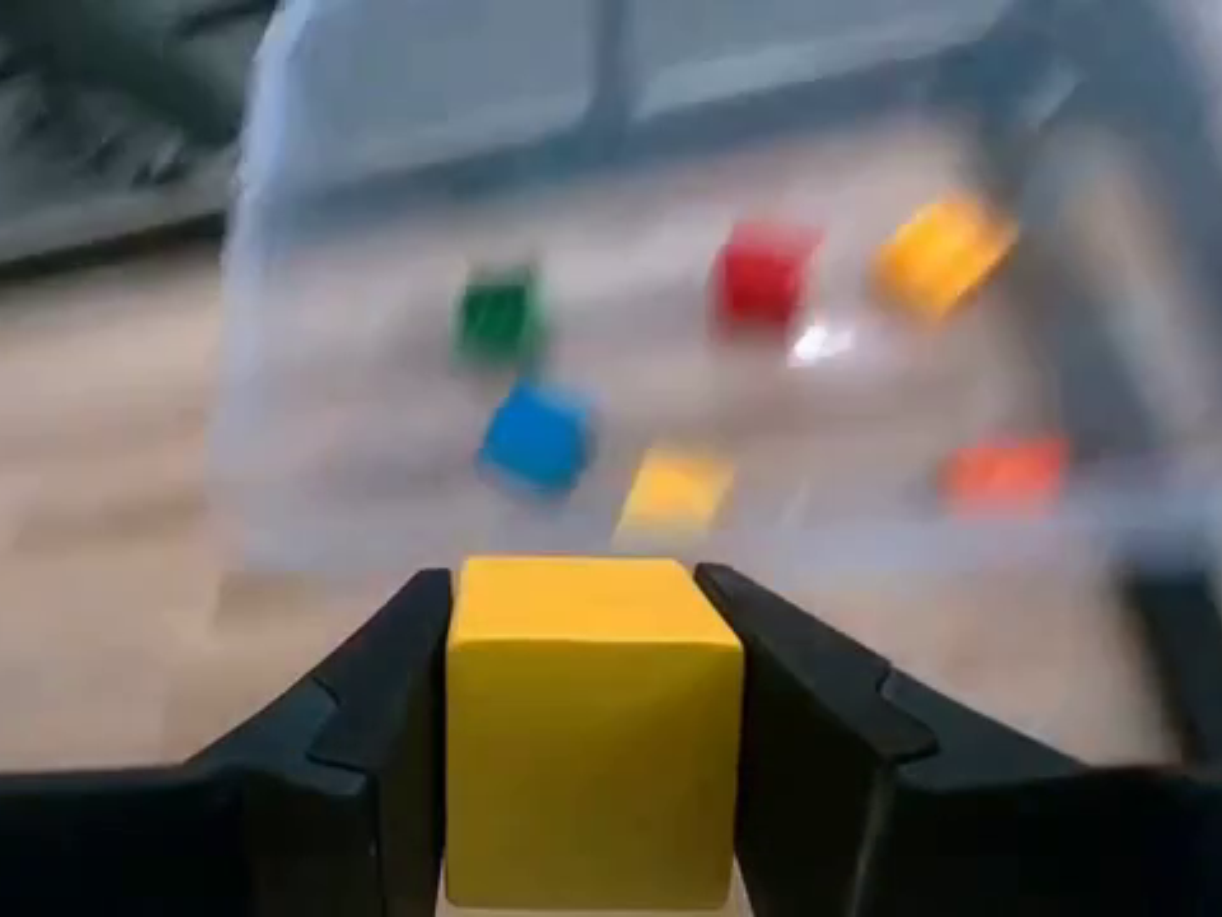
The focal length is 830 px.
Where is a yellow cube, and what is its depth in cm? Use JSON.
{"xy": [950, 245], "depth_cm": 30.9}
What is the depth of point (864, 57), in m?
0.358
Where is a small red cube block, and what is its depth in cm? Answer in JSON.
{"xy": [757, 284], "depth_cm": 30.8}
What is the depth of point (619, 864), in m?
0.087
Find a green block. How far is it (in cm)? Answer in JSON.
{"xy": [497, 332], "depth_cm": 34.1}
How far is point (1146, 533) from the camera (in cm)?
26.8
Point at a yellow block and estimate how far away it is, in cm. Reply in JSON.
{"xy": [594, 666], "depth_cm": 8.2}
